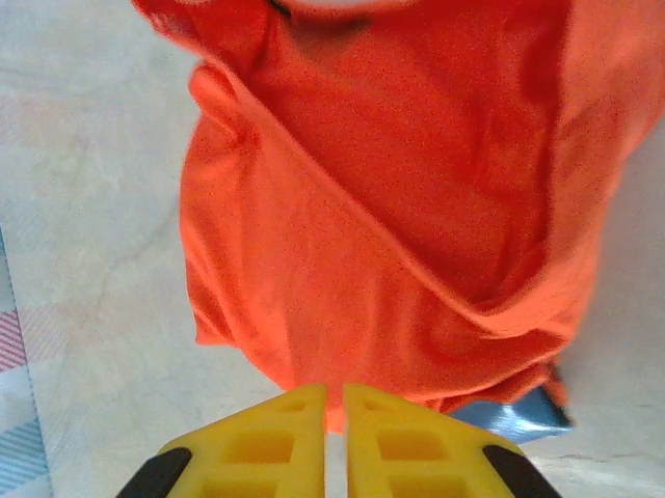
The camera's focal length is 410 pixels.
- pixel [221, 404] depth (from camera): 291 millimeters
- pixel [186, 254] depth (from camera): 199 millimeters
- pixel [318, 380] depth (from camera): 160 millimeters
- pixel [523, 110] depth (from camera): 113 millimeters
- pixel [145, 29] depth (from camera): 289 millimeters
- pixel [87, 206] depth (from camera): 386 millimeters
